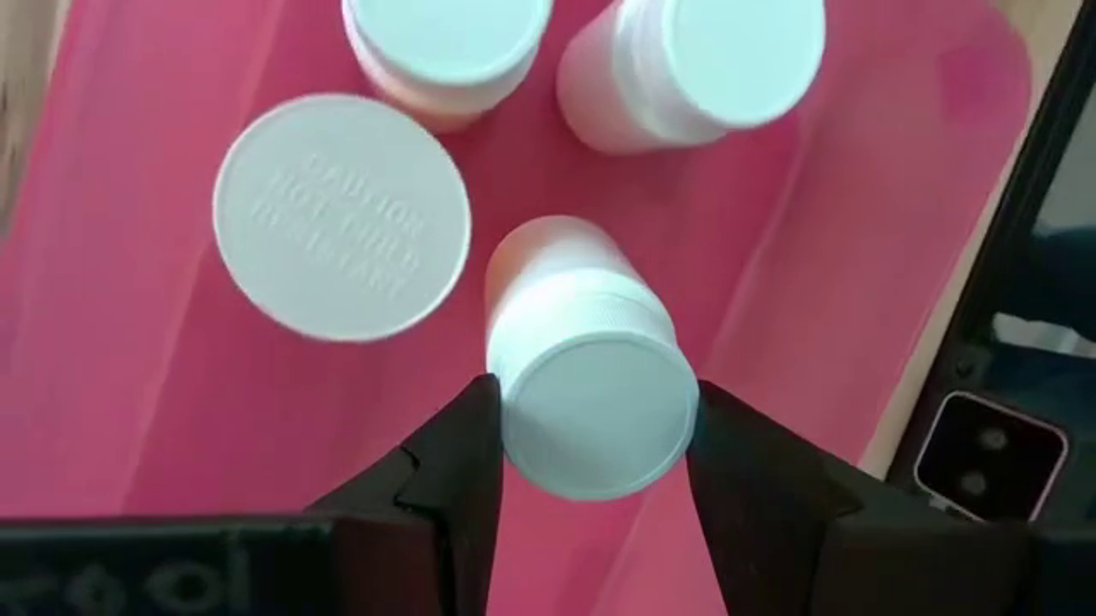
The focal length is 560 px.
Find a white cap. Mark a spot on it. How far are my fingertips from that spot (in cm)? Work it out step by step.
Where the fingertips would meet: at (603, 409), depth ≈ 11.0 cm
White cap: at (339, 197), depth ≈ 10.3 cm
Forward = object depth - fingertip depth = 10.3 - 11.0 = -0.7 cm
Right of the fingertips ≈ -5.0 cm
Down from the fingertips ≈ -4.1 cm
Total distance = √(forward² + right² + down²) = √((-0.7)² + (-5.0)² + (-4.1)²) = 6.5 cm
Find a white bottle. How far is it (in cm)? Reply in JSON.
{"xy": [682, 69], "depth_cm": 11.0}
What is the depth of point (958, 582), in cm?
4.5
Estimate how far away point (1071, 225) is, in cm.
23.3
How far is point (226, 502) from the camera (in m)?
0.177
